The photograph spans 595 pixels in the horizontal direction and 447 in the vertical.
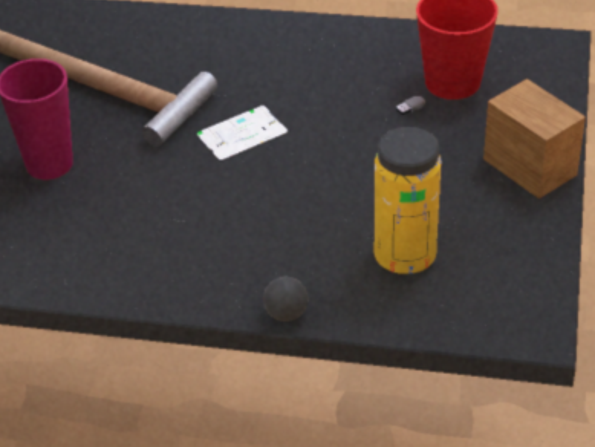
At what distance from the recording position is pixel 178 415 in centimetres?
203.1

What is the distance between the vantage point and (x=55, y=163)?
4.895 ft

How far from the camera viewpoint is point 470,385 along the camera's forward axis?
6.744 ft

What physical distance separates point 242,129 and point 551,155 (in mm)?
344

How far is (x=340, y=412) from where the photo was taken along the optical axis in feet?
6.647

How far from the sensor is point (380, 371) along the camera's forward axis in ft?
6.825

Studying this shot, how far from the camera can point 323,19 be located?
1.700 meters

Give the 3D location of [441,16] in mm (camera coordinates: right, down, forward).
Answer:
(160, -231, 1581)

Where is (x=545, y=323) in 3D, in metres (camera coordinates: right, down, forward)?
(0.235, 0.095, 1.332)

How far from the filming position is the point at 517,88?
4.806 feet

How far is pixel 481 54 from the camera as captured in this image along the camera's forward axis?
1.539 meters

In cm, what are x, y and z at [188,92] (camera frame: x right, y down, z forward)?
(-12.1, -14.6, 156.4)

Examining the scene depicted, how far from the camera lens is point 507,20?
8.863 ft

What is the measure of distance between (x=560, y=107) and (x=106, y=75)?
51.2 cm
